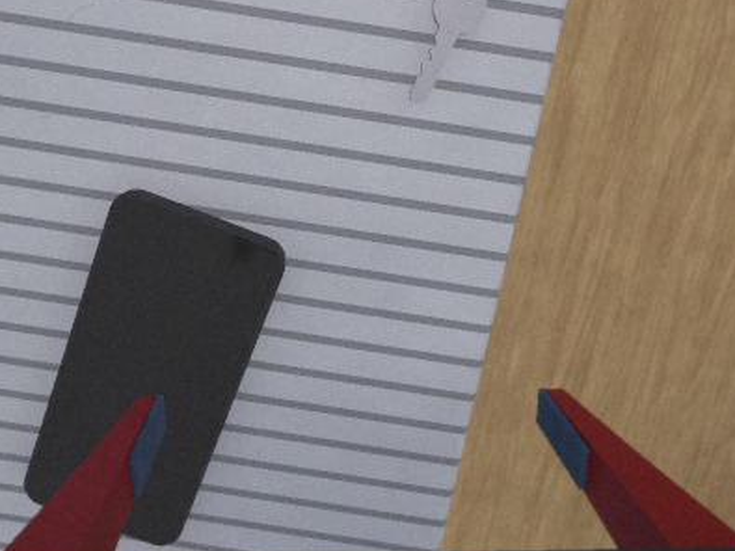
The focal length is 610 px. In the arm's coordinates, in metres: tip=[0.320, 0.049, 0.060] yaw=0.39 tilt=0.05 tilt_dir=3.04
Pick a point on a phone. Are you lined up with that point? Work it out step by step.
Phone: pixel (155, 335)
Going straight down, the gripper lands at: (345, 300)
Gap right in the image ≈ -0.073 m
Gap up in the image ≈ -0.012 m
Image right, in the arm's axes = (cos(yaw), sin(yaw)) = (cos(0.39), sin(0.39)) = (0.925, 0.380)
Image up, in the arm's axes = (-sin(yaw), cos(yaw)) = (-0.380, 0.925)
Move = gap right · image right + gap up · image up = -0.073 · (0.925, 0.380) + (-0.012) · (-0.380, 0.925) = (-0.063, -0.039) m
New position = tip + move = (0.320, 0.049) + (-0.063, -0.039) = (0.257, 0.010) m
Distance to move = √((-0.063)² + (-0.039)²) = 0.074 m
Lined up (within 0.02 m)? 0.074 ≥ 0.02, so no
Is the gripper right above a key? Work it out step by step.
Key: pixel (451, 25)
Going straight down, the gripper lands at: (345, 300)
Gap right in the image ≈ 0.036 m
Gap up in the image ≈ 0.101 m
Image right, in the arm's axes = (cos(yaw), sin(yaw)) = (cos(0.39), sin(0.39)) = (0.925, 0.380)
Image up, in the arm's axes = (-sin(yaw), cos(yaw)) = (-0.380, 0.925)
Move = gap right · image right + gap up · image up = 0.036 · (0.925, 0.380) + 0.101 · (-0.380, 0.925) = (-0.005, 0.107) m
New position = tip + move = (0.320, 0.049) + (-0.005, 0.107) = (0.315, 0.156) m
Distance to move = √((-0.005)² + 0.107²) = 0.107 m
Lined up (within 0.02 m)? 0.107 ≥ 0.02, so no
